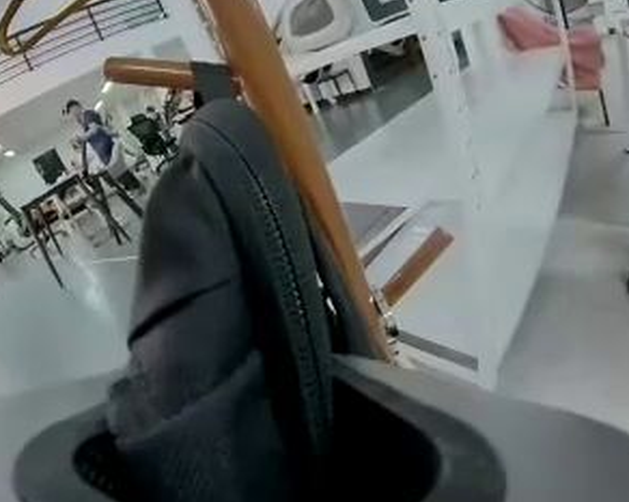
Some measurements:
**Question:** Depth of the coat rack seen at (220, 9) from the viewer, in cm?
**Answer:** About 14.9 cm.

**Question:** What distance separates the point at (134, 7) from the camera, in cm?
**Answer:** About 450.2 cm.

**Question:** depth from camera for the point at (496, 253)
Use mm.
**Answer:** About 1167 mm.

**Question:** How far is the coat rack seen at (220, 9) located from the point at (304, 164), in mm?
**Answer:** About 108 mm.

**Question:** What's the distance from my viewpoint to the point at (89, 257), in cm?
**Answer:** About 254.7 cm.

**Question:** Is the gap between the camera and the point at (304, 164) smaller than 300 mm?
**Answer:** Yep.

